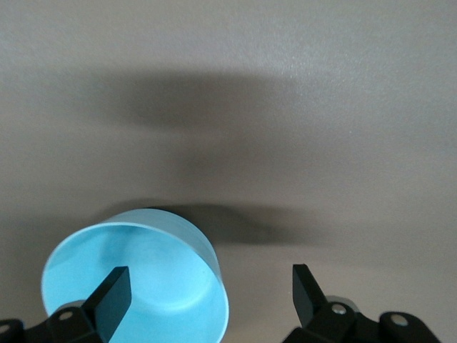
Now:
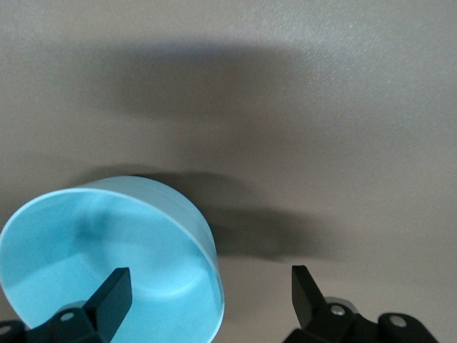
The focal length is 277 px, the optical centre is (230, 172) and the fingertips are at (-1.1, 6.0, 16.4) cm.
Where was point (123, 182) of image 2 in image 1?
[137, 214]
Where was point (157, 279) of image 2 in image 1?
[170, 294]
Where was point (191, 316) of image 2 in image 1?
[200, 326]
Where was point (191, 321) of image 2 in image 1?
[201, 330]
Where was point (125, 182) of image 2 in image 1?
[139, 214]
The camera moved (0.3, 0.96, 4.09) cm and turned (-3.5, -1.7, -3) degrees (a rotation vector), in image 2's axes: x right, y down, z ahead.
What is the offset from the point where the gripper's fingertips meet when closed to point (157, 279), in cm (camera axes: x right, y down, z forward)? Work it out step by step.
Same point in image 1: (170, 294)
Lens distortion: small
Without the rotation = (170, 294) rotated by (3.5, 1.7, 3) degrees = (174, 271)
Disparity in x = 174 - 157 = 17 px
Pixels from centre = 174 - 230 = -56 px
Depth = (focal length · move right - pixels from centre · move ahead) / disparity = (277 · 0.3 - (-56) · 4.09) / 17 = (83.1 - (-229.04)) / 17 = 312.14 / 17 = 18.4 cm
Right of the camera = (x - centre x) · depth / focal length = (157 - 230) · 18.4 / 277 = -4.8 cm
Down from the camera = (y - centre y) · depth / focal length = (279 - 172) · 18.4 / 277 = 7.1 cm
Offset = (right, down, depth) - fingertips = (-4.8, 7.1, 18.4) - (-1.1, 6.0, 16.4) = (-3.7, 1.1, 2.0) cm
Would closing now pinch that exact spot? no
